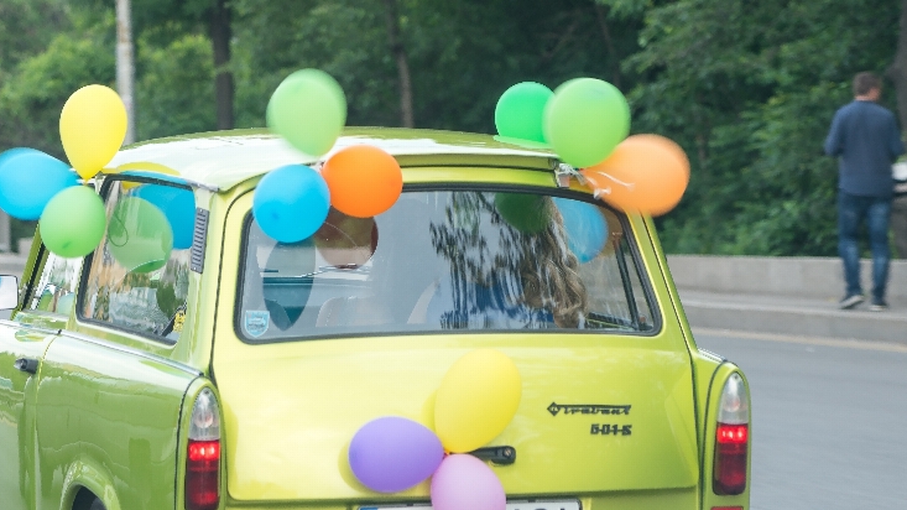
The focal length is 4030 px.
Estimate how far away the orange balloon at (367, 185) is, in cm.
1025.6
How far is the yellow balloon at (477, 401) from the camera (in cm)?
997.3
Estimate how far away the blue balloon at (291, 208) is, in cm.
1014.7
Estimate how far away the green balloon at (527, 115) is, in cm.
1215.2
